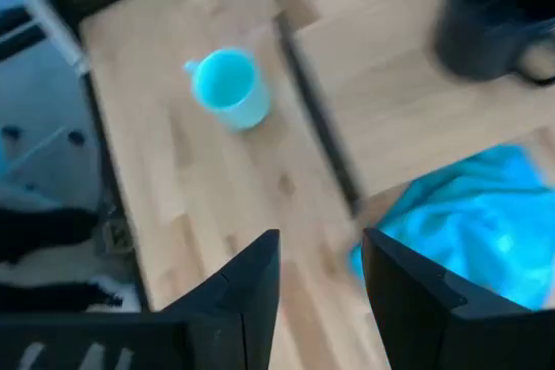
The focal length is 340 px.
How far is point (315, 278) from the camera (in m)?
0.46
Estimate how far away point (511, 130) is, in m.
0.31
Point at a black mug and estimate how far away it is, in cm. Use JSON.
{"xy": [492, 42], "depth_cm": 25.3}
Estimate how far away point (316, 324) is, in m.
0.45
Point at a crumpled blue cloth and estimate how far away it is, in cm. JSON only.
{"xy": [482, 226], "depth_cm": 39.7}
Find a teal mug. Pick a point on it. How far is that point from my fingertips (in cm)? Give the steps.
Where the fingertips would meet: at (324, 242), depth: about 10.9 cm
Teal mug: at (227, 86), depth: about 48.3 cm
Ahead = object depth - fingertip depth = 48.3 - 10.9 = 37.4 cm
Right of the fingertips: about -10.4 cm
Down from the fingertips: about -16.1 cm
Total distance = sqrt(ahead^2 + right^2 + down^2) = sqrt(37.4^2 + (-10.4)^2 + (-16.1)^2) = 42.0 cm
